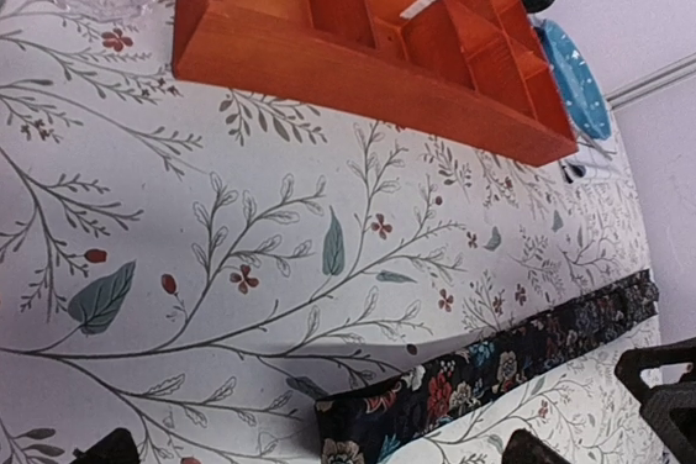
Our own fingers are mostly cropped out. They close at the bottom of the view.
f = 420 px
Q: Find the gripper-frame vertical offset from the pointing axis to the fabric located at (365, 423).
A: Down by 3.7 cm
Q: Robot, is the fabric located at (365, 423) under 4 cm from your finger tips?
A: Nope
